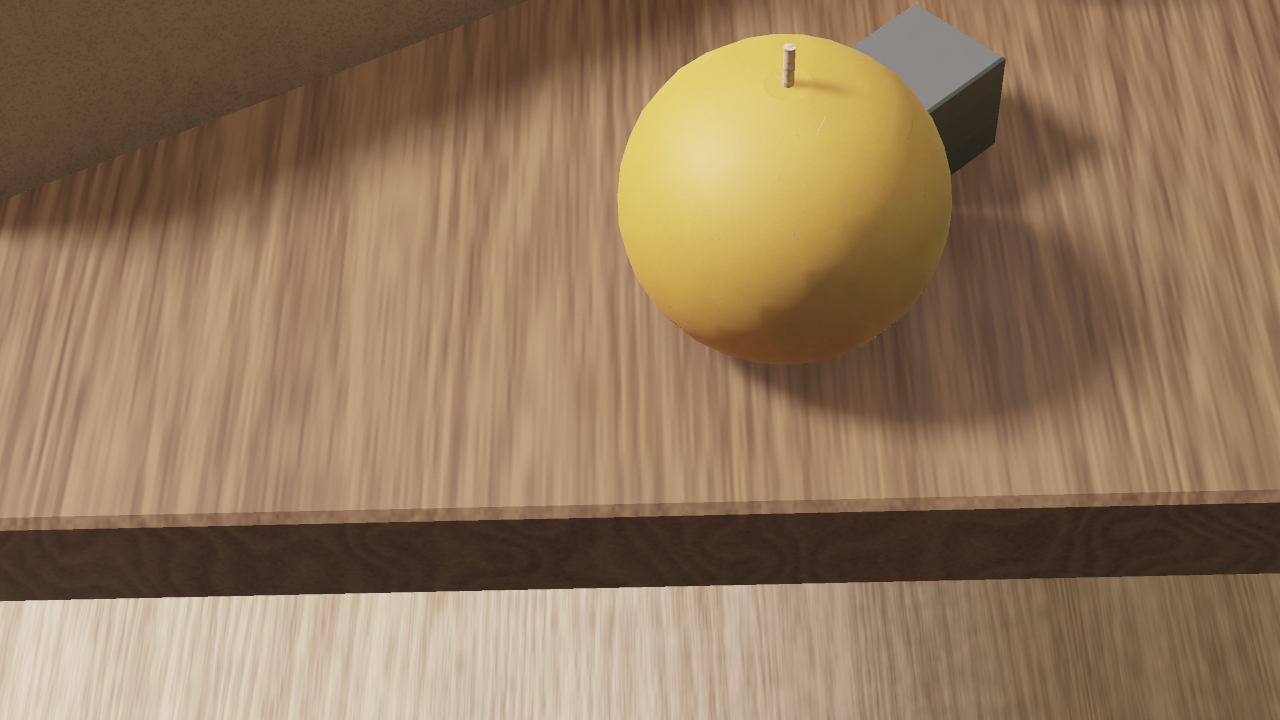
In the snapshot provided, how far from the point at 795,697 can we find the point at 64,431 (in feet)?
2.815

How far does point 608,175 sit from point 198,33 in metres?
0.105

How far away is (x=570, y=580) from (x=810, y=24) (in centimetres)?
17.2

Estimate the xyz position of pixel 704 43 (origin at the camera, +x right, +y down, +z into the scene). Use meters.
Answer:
(0.017, -0.082, 0.579)

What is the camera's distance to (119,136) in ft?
1.811

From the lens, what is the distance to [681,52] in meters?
0.577

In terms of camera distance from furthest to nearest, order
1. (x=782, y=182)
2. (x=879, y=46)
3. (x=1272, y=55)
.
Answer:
(x=1272, y=55)
(x=879, y=46)
(x=782, y=182)

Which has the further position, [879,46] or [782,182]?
[879,46]

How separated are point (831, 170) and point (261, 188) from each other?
159 mm

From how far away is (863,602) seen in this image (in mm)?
1350

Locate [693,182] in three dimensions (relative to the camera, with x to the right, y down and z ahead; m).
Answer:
(0.011, -0.037, 0.463)

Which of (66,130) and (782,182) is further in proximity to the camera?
(66,130)

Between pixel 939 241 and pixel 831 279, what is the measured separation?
0.031m

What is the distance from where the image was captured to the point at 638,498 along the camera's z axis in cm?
48.1

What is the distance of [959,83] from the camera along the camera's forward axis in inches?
20.64

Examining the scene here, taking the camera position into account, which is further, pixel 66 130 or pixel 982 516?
pixel 66 130

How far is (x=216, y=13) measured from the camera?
0.542 metres

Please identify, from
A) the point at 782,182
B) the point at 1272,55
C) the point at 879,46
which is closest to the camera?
the point at 782,182

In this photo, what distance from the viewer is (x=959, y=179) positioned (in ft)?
1.785

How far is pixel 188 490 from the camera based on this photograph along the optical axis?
1.593 ft

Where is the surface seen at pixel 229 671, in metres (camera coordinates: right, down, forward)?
(-0.244, 0.185, 1.328)

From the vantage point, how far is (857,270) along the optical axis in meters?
0.463

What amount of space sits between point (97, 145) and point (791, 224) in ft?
0.626
